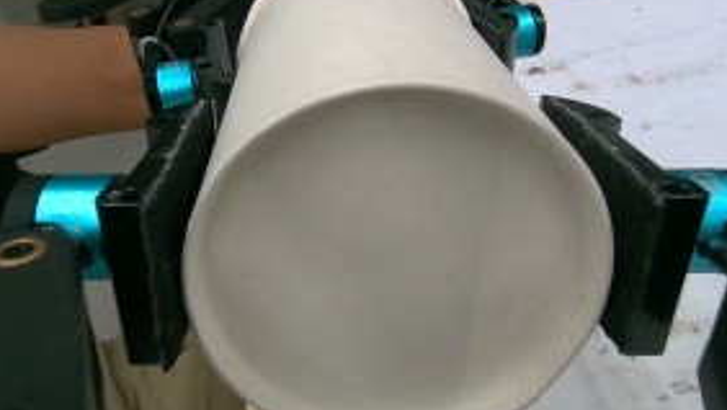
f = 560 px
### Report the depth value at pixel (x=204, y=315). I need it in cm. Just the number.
7.6

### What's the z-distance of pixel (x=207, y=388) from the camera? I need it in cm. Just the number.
37.5

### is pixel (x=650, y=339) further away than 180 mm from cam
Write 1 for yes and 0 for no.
0

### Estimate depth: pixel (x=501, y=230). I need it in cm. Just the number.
7.3

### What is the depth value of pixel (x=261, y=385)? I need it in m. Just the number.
0.081

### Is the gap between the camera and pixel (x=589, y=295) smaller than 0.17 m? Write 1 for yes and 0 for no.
1

